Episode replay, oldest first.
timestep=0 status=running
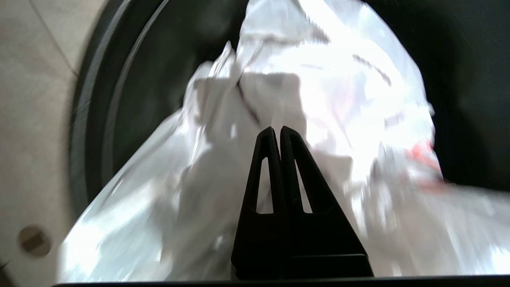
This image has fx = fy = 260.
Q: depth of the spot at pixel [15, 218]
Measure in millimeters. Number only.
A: 434
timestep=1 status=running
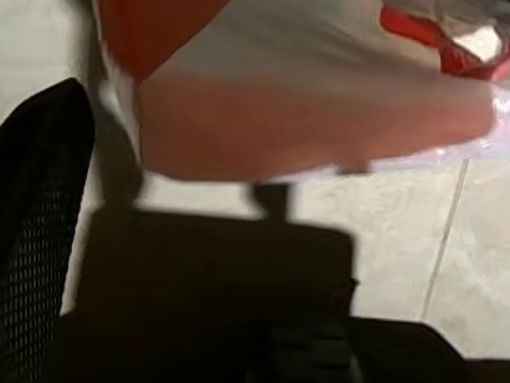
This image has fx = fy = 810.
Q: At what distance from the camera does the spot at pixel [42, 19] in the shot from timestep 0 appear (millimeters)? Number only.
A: 380
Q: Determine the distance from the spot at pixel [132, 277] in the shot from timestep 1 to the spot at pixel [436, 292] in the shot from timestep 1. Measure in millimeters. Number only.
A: 220
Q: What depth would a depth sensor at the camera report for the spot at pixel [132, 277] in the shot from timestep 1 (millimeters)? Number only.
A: 564
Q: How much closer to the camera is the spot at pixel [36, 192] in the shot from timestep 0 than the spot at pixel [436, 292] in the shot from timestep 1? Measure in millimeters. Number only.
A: 171
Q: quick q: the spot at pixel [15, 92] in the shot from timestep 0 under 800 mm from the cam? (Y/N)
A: Y
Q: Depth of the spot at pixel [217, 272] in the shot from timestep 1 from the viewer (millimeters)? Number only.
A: 567
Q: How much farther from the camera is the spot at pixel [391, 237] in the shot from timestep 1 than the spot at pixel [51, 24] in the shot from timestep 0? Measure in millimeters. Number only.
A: 183
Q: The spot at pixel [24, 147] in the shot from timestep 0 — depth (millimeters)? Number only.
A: 414
